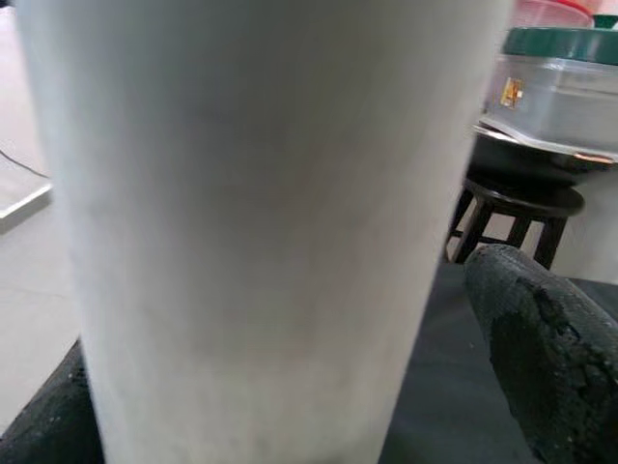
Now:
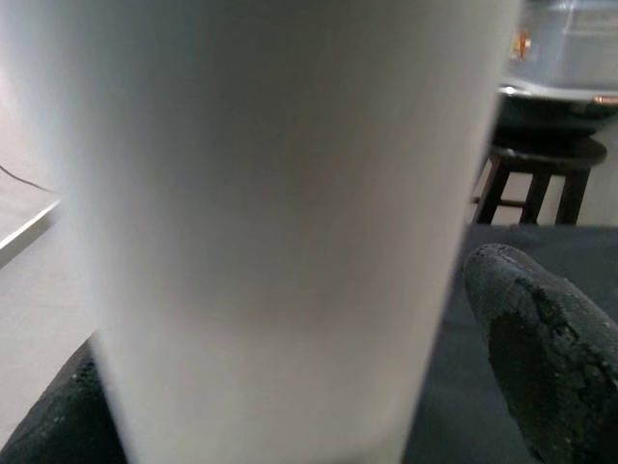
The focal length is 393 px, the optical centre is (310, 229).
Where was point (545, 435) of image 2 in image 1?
on the gripper
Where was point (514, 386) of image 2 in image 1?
on the gripper
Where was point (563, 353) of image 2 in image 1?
on the gripper
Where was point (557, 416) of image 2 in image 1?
on the gripper
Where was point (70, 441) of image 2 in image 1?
on the gripper
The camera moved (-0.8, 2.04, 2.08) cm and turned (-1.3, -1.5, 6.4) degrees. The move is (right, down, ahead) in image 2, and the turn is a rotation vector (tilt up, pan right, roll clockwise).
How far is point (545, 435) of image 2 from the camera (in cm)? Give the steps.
In image 1: it moves with the camera, so can't triangulate
Depth ≈ 6.5 cm
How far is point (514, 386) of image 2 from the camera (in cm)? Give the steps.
In image 1: it moves with the camera, so can't triangulate
Depth ≈ 7.2 cm
